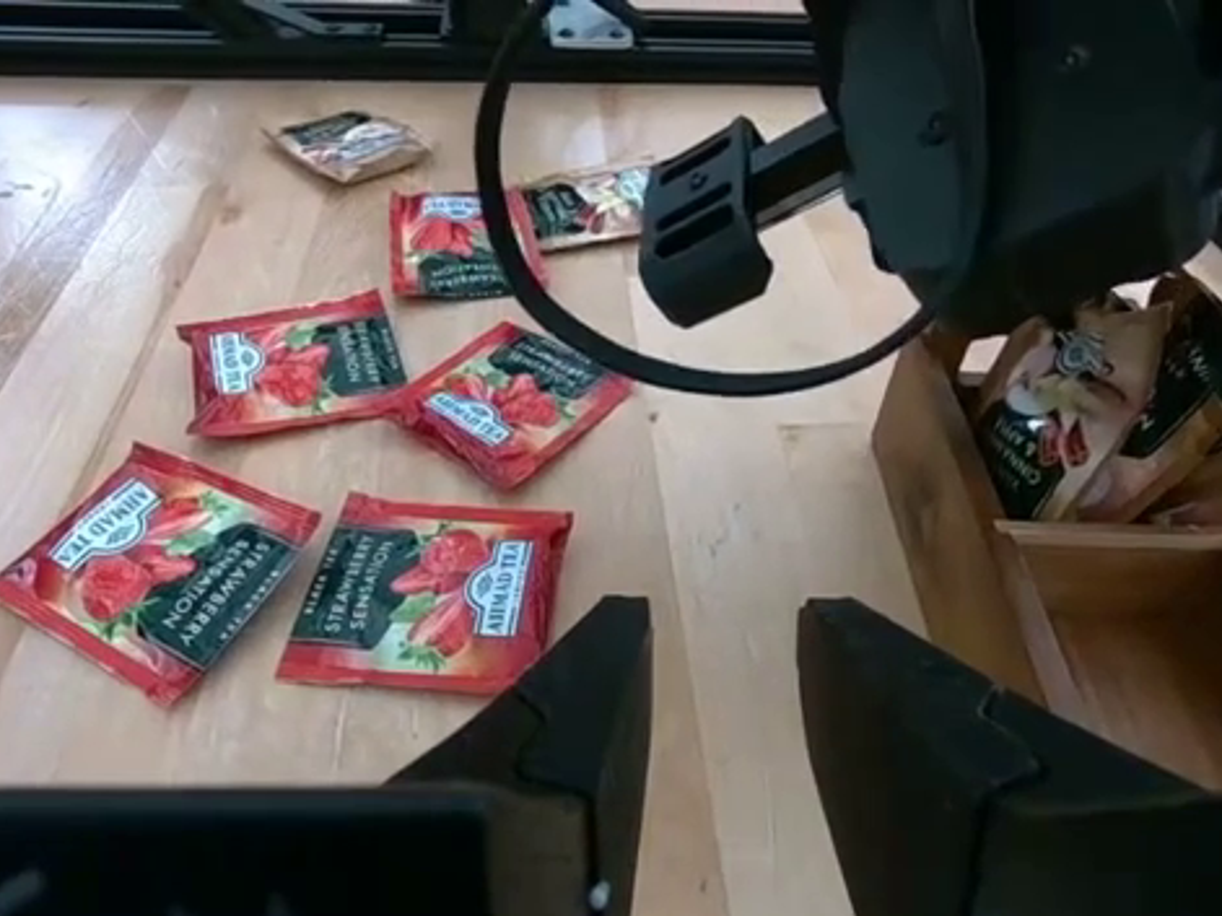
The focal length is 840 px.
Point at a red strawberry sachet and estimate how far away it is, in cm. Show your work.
Location: (146, 582)
Edge pixels: (82, 652), (211, 470)
Size in pixels = sqrt((211 - 82)**2 + (652 - 470)**2) = 223 px
Actual size ~ 6.3 cm
Distance = focal length * actual size / size in pixels = 840 * 6.3 / 223 = 23.7 cm
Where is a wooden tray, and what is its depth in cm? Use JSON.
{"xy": [1124, 621], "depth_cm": 24.1}
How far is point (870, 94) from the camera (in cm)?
14.5
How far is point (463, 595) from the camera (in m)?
0.242
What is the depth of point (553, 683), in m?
0.076
